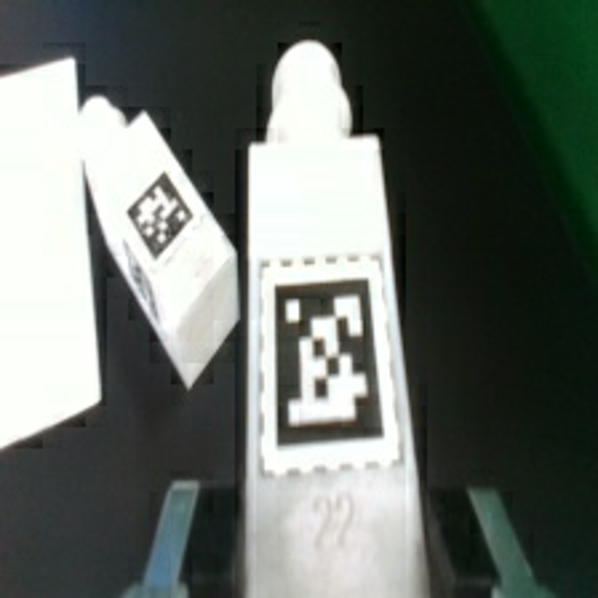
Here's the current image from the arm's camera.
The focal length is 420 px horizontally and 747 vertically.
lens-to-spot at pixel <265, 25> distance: 272 millimeters
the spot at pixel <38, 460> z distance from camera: 174 millimeters
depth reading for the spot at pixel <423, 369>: 202 millimeters
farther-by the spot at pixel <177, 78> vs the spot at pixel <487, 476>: 61 millimeters
